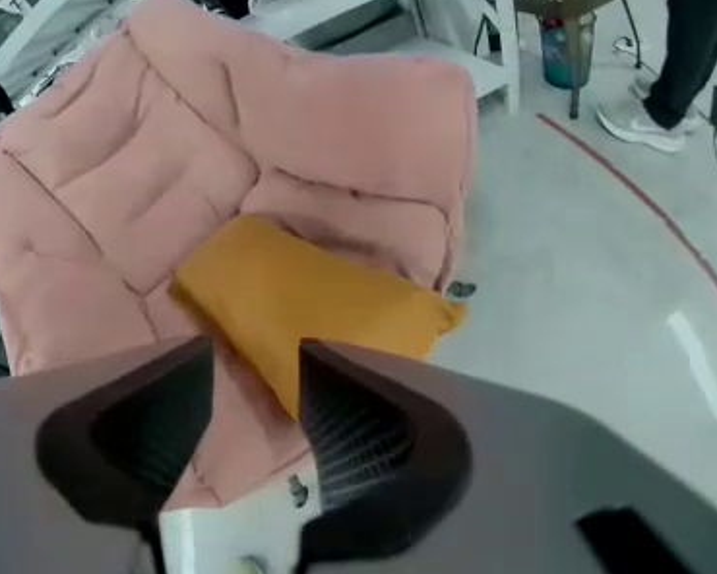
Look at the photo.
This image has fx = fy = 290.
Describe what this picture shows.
A gripper is held over a padded pink chair with a mustard-yellow cushion or cloth item on it, on a pale floor with someone's leg and light-coloured shoes in the background.

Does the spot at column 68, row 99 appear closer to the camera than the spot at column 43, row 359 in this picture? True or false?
false

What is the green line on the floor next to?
The line on the floor is red, not green.

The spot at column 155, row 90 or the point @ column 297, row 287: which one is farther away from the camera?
the spot at column 155, row 90

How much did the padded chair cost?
Can't tell from the photo.

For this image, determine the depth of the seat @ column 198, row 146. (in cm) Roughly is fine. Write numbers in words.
forty-five centimetres

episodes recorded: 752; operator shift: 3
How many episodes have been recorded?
752 episodes have been recorded.

